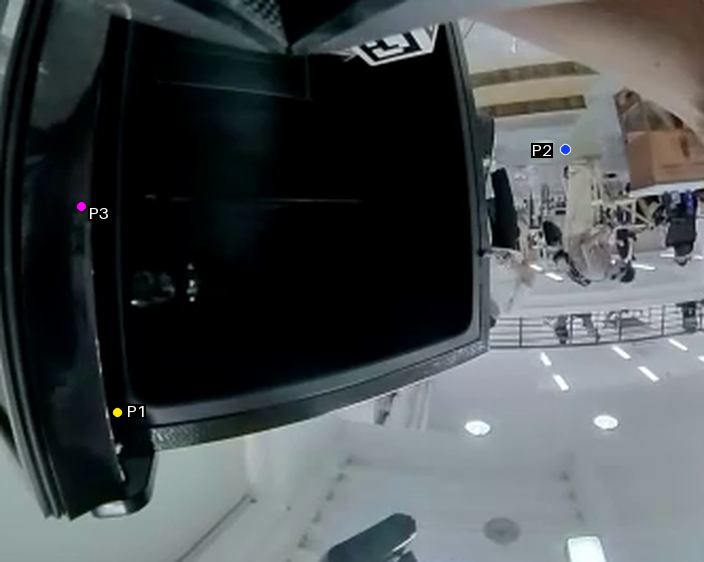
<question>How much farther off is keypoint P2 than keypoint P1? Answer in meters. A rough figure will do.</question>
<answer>2.57 meters</answer>
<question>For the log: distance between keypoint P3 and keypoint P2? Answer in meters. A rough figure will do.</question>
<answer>3.63 meters</answer>
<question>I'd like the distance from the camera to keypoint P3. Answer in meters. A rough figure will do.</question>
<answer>0.11 meters</answer>
